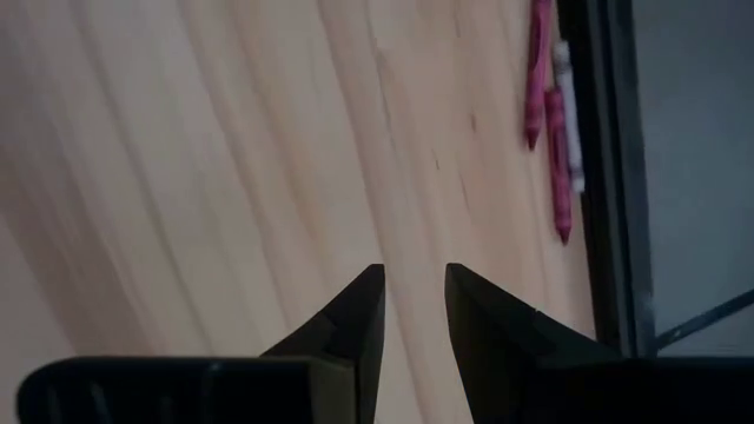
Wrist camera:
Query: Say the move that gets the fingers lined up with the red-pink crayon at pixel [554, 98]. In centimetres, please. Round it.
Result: Jog 8 cm to the right and 4 cm up.
